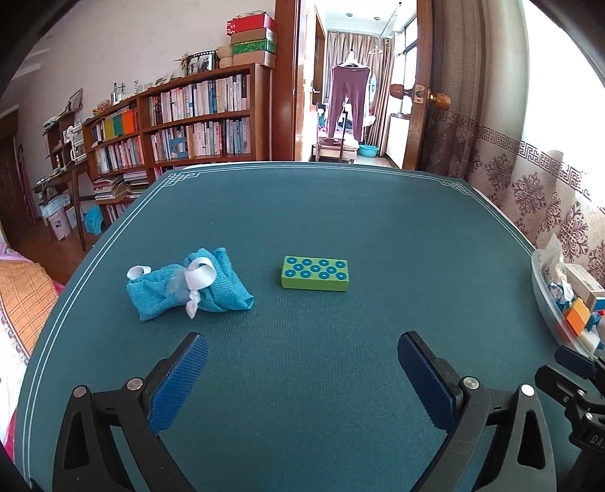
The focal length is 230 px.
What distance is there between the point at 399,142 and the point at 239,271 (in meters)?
3.996

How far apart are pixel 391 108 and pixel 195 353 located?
15.406 feet

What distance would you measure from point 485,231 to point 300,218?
324 mm

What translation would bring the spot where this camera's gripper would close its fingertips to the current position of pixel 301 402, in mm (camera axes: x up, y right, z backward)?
(-55, -2, -6)

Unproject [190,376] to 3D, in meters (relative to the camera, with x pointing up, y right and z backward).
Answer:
(-0.049, -0.050, -0.086)

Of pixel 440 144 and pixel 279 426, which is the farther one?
pixel 440 144

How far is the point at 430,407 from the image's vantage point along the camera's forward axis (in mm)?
67

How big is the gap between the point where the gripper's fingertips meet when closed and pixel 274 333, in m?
0.055

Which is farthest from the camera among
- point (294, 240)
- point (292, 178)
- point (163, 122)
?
point (163, 122)

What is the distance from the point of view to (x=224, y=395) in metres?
0.136

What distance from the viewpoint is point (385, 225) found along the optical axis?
0.987 ft

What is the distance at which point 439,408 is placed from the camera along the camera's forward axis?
6.1cm

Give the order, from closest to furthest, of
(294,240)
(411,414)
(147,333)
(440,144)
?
(411,414)
(147,333)
(294,240)
(440,144)

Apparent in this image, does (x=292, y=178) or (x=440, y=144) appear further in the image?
(x=440, y=144)

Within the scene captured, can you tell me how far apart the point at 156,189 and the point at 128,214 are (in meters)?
0.094

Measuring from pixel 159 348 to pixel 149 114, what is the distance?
1614 millimetres

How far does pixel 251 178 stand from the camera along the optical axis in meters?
0.406

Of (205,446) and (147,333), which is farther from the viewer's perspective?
(147,333)

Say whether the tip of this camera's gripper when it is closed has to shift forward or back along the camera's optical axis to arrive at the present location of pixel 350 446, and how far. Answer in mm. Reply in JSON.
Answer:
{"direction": "back", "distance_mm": 18}

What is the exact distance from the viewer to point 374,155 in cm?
364.4

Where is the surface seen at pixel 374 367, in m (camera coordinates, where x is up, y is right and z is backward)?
(-0.075, 0.052, -0.156)

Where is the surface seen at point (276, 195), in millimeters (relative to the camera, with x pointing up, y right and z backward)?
(112, -44, -355)

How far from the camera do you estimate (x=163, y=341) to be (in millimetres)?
161

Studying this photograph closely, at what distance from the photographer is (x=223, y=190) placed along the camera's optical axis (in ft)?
1.209

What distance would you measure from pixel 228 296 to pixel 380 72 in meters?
4.836

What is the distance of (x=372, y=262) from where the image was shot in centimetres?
24.3

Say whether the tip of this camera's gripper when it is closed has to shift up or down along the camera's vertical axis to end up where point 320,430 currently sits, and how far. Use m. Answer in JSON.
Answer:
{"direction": "down", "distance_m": 0.069}
